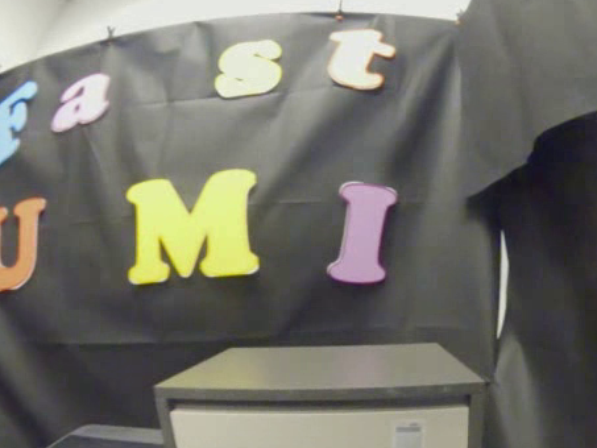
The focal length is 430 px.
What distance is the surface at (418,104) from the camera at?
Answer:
About 116.4 centimeters.
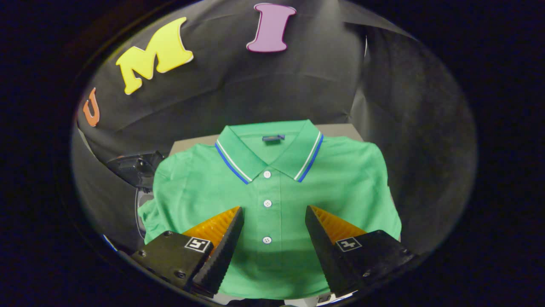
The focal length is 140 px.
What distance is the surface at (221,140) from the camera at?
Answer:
About 18.6 centimeters.
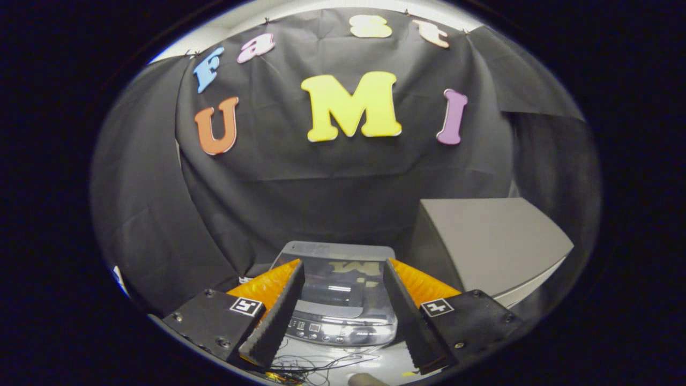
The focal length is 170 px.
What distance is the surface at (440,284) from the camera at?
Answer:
About 9.3 centimeters.
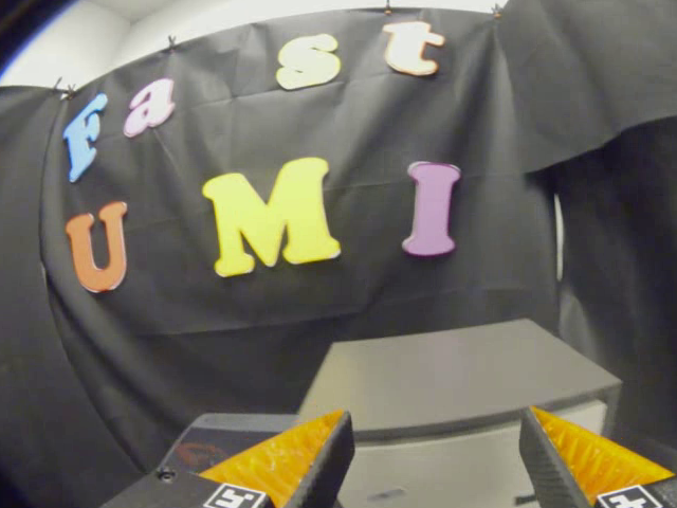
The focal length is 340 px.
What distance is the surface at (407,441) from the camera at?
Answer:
About 29.4 centimeters.
